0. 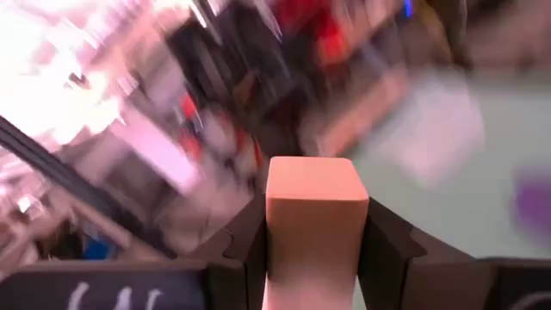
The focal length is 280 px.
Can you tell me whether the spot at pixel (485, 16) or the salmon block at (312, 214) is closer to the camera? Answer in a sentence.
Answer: Of the spot at pixel (485, 16) and the salmon block at (312, 214), nearest the camera position is the salmon block at (312, 214).
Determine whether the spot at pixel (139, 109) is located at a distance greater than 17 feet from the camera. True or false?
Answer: False
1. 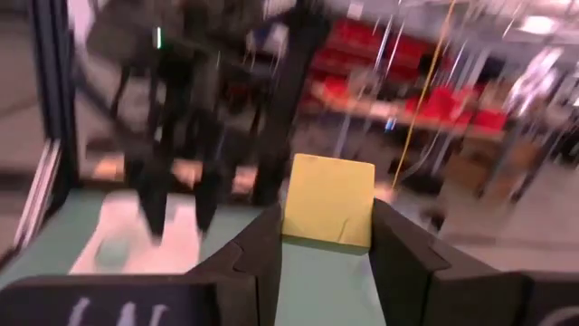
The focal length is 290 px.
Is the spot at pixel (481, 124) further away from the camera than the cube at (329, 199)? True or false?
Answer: True
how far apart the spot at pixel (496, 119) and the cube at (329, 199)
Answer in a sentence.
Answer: The distance separating the spot at pixel (496, 119) and the cube at (329, 199) is roughly 10.5 feet.
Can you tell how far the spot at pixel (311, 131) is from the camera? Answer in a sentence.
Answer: Measured from the camera, the spot at pixel (311, 131) is 12.5 feet away.
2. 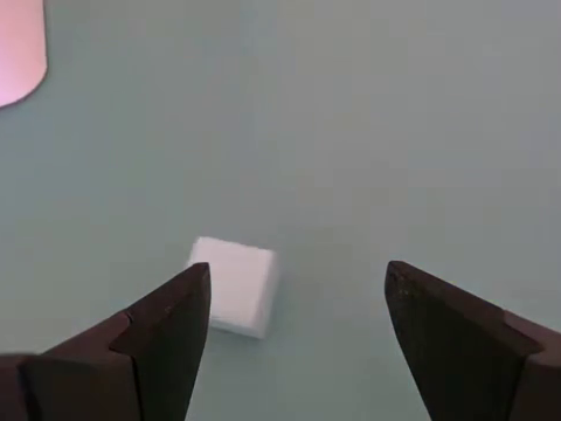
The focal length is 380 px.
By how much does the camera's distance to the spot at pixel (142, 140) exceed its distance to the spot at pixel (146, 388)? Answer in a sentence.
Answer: From the camera, the spot at pixel (142, 140) is more distant than the spot at pixel (146, 388) by 0.5 feet.
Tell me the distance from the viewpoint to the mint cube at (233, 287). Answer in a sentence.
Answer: Seen from the camera, the mint cube at (233, 287) lies at a depth of 0.5 feet.
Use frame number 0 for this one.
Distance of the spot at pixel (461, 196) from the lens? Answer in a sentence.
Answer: The camera is separated from the spot at pixel (461, 196) by 1.2 feet.
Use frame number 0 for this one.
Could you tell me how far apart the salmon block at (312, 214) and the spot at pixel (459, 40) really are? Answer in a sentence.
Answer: Measured point to point, the salmon block at (312, 214) and the spot at pixel (459, 40) are 10.7 feet apart.
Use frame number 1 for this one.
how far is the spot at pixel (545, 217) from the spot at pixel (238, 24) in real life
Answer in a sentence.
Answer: The direct distance between the spot at pixel (238, 24) and the spot at pixel (545, 217) works out to 13.1 feet.
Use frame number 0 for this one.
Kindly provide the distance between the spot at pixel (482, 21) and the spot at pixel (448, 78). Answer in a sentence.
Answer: The Euclidean distance from the spot at pixel (482, 21) to the spot at pixel (448, 78) measures 8.1 feet.
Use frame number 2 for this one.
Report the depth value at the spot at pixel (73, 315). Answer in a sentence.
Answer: The z-distance from the camera to the spot at pixel (73, 315) is 0.5 feet.
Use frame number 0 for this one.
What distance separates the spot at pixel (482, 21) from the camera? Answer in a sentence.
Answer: The distance between the lens and the spot at pixel (482, 21) is 7.9 feet.
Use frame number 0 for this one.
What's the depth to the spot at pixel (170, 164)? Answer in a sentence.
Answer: Looking through the camera, the spot at pixel (170, 164) is about 13.1 feet away.
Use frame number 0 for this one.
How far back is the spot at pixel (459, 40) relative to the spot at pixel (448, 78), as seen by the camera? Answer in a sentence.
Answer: How much farther the spot at pixel (459, 40) is than the spot at pixel (448, 78) from the camera: 6.6 feet.
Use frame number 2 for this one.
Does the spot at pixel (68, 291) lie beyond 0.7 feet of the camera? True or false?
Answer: False
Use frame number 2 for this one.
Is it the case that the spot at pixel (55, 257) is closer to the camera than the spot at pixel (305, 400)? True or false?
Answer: False
